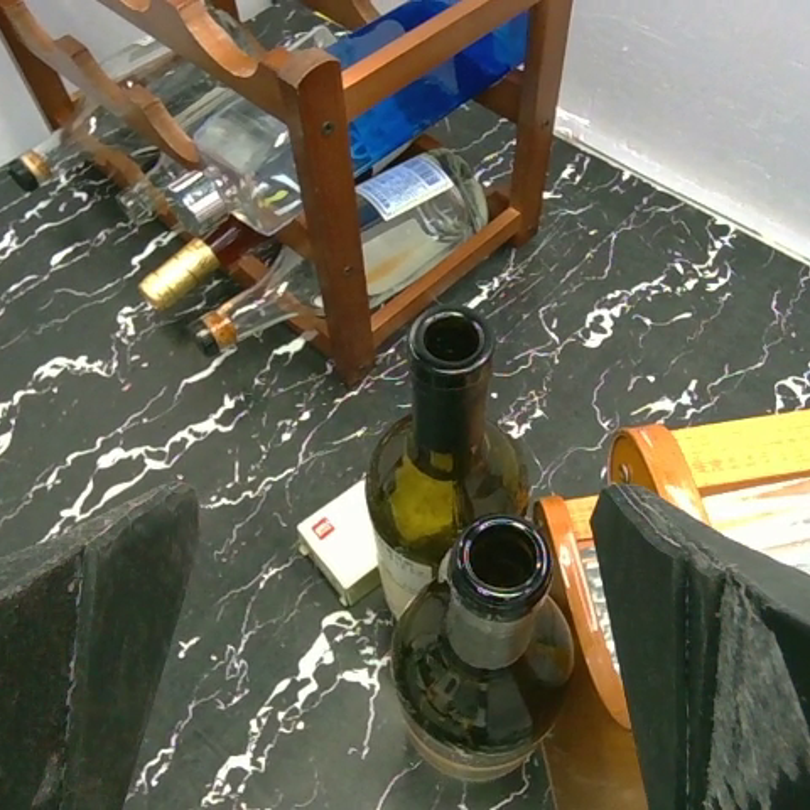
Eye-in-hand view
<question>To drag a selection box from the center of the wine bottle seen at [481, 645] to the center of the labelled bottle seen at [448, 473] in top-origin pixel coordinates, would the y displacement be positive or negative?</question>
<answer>negative</answer>
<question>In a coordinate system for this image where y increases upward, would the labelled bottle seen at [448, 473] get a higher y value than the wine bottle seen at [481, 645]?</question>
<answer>yes</answer>
